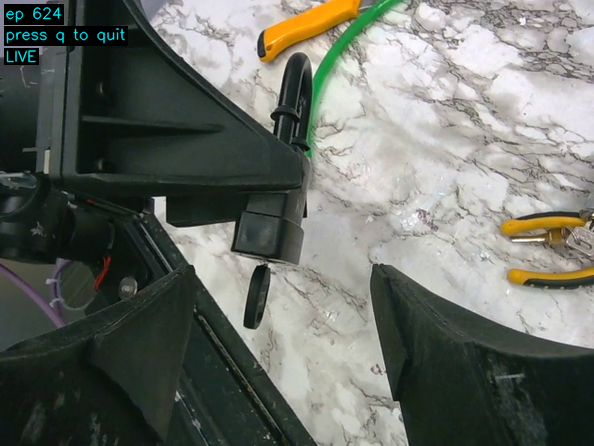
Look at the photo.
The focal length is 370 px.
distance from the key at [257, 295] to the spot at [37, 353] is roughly 9 centimetres
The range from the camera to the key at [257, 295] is 15 centimetres.
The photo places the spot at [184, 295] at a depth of 13 centimetres.
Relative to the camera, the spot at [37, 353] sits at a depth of 7 centimetres.
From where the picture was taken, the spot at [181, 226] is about 21 centimetres away.
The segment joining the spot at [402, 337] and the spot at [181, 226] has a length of 15 centimetres.
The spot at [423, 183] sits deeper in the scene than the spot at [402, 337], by 22 centimetres.
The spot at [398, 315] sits 11 centimetres from the camera.
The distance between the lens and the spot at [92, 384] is 7 centimetres.
